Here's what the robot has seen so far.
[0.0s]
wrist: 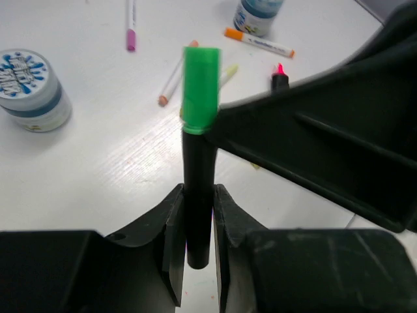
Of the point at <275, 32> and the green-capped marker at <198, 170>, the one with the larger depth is the point at <275, 32>.
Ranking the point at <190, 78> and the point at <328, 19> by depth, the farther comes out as the point at <328, 19>.
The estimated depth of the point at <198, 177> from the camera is 11.9 cm.
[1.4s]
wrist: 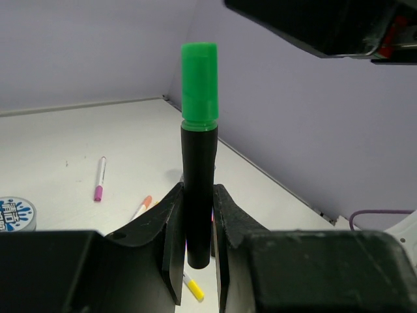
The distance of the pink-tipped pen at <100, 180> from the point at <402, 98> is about 69.9 cm.
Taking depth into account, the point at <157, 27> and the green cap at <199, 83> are 78.5 cm apart.
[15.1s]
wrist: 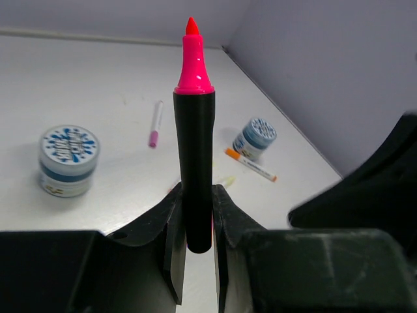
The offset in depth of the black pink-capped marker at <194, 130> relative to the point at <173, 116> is -42.2 cm.
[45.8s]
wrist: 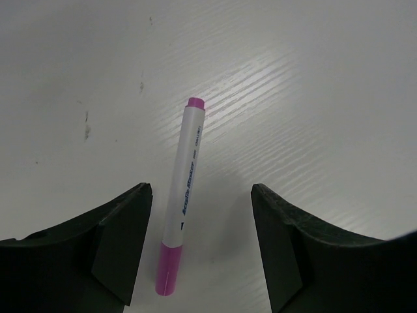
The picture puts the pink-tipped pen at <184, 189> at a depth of 15.7 cm.
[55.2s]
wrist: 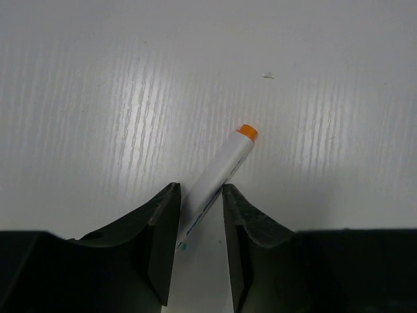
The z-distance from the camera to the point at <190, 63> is 14.7 cm.
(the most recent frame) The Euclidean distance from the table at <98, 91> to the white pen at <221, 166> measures 8.3 cm.
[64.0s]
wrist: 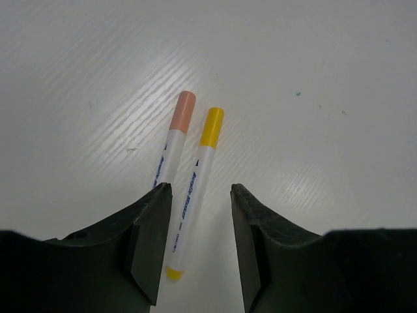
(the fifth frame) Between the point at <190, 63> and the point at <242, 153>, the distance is 6.0 cm.
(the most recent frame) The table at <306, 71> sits 21.3 cm from the camera.
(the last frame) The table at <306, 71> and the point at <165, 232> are 17.3 cm apart.
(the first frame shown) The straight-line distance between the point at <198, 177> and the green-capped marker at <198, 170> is 0.3 cm.
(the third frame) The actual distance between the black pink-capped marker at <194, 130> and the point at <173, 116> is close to 43.5 cm.
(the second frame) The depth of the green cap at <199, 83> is 9.8 cm.
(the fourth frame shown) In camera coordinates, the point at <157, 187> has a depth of 16.0 cm.
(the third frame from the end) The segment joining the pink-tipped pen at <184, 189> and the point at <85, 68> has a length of 9.9 cm.
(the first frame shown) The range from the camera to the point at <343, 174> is 10.0 cm.
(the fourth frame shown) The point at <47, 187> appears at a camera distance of 15.8 cm.
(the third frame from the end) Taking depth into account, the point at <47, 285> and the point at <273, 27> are 17.5 cm apart.
